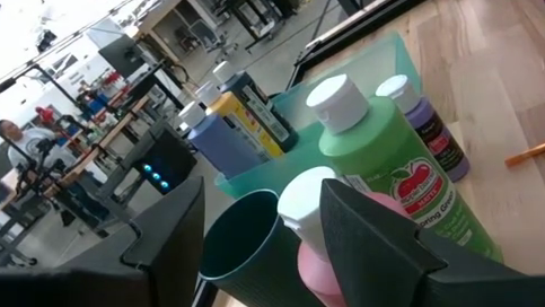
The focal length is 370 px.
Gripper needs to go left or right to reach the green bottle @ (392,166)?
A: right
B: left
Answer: A: right
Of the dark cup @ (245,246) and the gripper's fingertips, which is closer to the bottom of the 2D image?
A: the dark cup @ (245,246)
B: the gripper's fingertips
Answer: A: the dark cup @ (245,246)
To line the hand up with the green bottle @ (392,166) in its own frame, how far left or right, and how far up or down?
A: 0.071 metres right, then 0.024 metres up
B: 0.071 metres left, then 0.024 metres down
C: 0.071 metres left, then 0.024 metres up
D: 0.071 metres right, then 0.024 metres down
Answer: D: 0.071 metres right, then 0.024 metres down
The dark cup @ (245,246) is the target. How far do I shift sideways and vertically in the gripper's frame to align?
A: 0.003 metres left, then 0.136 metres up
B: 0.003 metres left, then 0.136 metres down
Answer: B: 0.003 metres left, then 0.136 metres down
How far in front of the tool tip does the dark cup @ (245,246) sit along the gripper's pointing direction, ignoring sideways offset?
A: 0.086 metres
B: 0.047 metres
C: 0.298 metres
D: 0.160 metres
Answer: D: 0.160 metres
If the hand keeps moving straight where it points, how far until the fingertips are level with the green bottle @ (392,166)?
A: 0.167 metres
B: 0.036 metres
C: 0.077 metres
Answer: C: 0.077 metres
